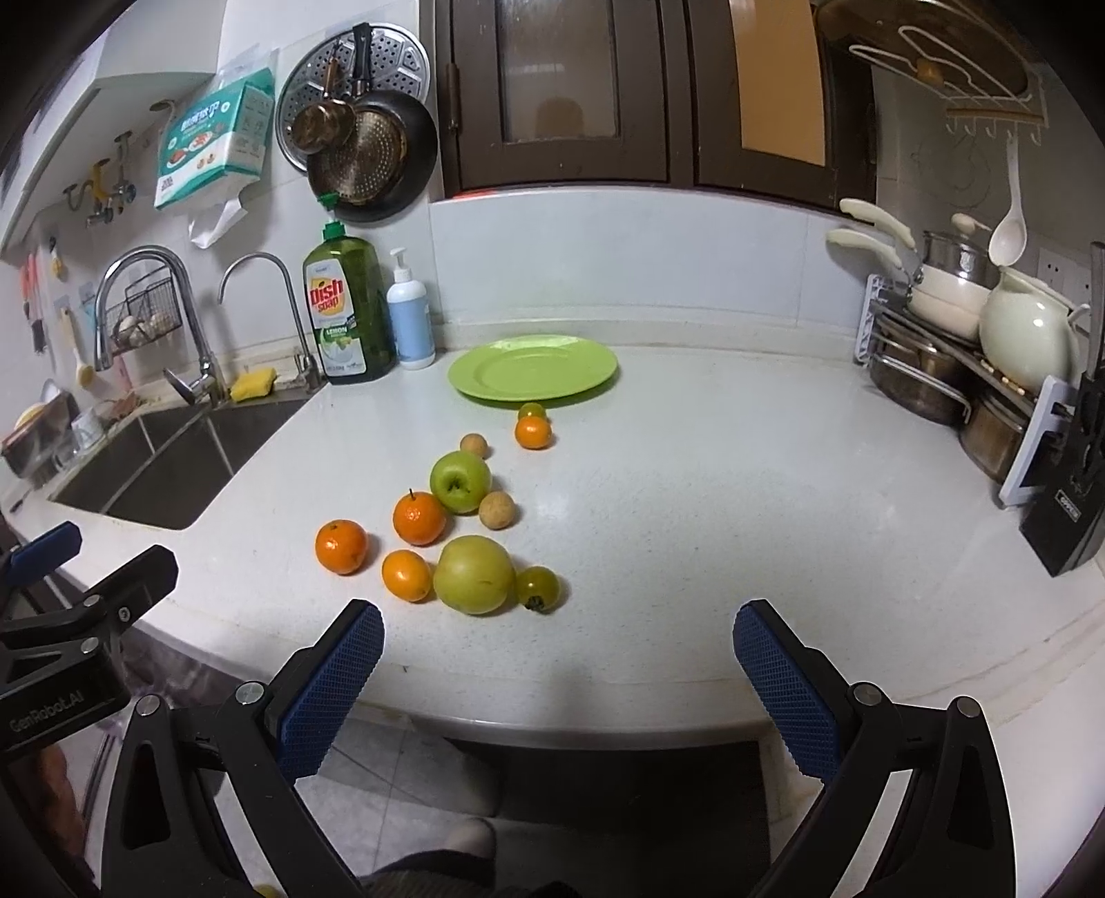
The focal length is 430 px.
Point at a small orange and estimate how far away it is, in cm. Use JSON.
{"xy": [343, 541], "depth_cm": 27.9}
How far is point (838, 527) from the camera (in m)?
0.304
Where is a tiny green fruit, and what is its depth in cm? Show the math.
Pixel: (535, 584)
Edge pixels: (537, 566), (537, 611)
Span in pixels = 611 − 566 = 45 px
True span ≈ 2.9 cm
Depth = focal length × true span ÷ span in pixels = 430 × 2.9 ÷ 45 = 27.7 cm
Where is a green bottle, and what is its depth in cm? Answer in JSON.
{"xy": [343, 285], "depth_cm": 50.0}
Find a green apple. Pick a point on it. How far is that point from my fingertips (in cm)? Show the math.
Where the fingertips would meet: at (561, 592), depth ≈ 12.9 cm
Green apple: at (462, 475), depth ≈ 32.1 cm
Ahead = object depth − fingertip depth = 32.1 − 12.9 = 19.2 cm
Right of the fingertips ≈ -7.4 cm
Down from the fingertips ≈ -3.6 cm
Straight-line distance = √(ahead² + right² + down²) = √(19.2² + (-7.4)² + (-3.6)²) = 20.9 cm
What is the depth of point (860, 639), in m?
0.216
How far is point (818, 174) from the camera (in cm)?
48.9
